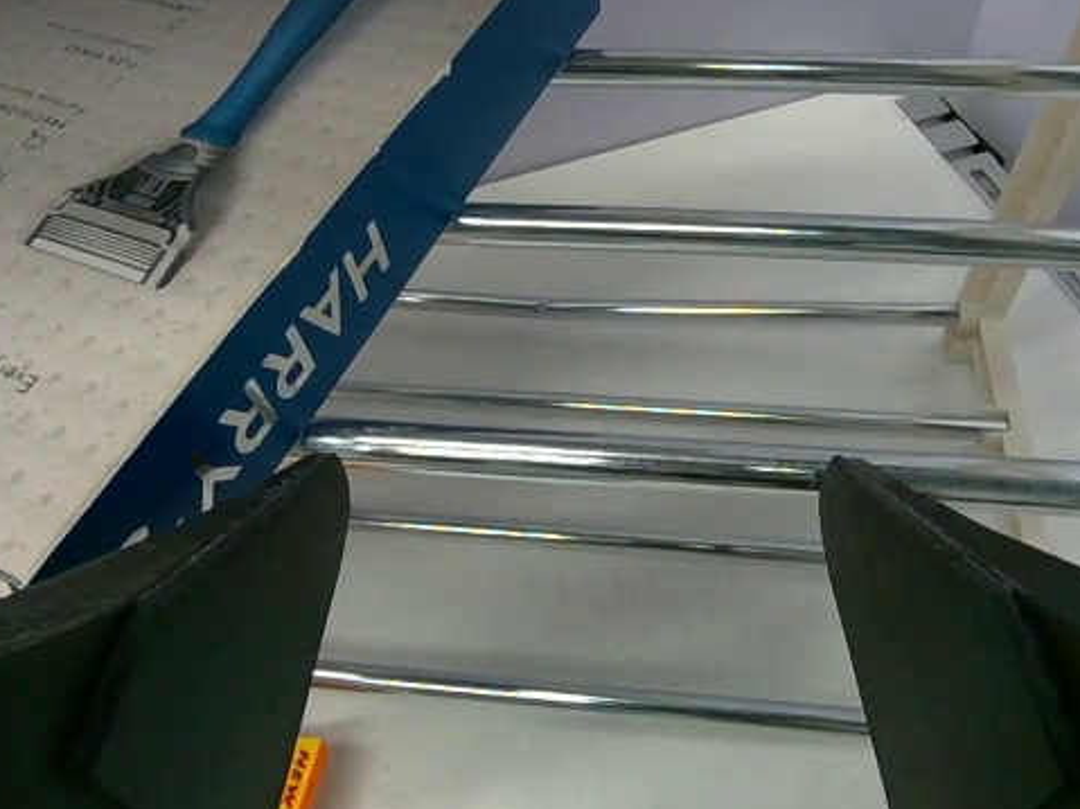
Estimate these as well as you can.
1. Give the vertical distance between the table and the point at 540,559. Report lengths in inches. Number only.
0.0
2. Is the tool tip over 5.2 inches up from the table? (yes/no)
Yes
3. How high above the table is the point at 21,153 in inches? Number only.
8.8
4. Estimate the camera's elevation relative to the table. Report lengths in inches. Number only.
12.9
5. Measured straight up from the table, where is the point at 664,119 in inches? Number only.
0.0
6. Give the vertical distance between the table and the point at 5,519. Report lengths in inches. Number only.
8.7
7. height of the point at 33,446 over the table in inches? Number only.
8.7
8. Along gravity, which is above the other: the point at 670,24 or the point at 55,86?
point at 55,86
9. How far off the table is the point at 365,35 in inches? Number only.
8.8
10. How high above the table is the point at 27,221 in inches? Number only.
8.8
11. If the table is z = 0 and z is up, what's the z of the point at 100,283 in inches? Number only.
8.8
